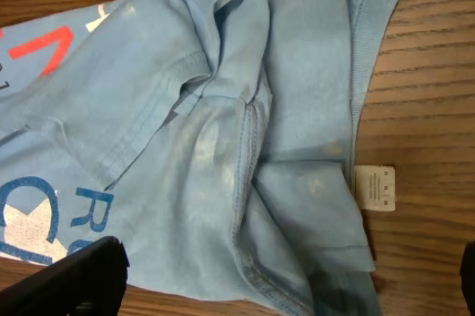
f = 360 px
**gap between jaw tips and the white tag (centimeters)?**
12.8 cm

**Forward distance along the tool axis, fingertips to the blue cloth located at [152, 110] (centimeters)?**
15.4 cm

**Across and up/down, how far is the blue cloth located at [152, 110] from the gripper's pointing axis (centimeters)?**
left by 9.6 cm; down by 2.1 cm

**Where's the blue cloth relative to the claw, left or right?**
left

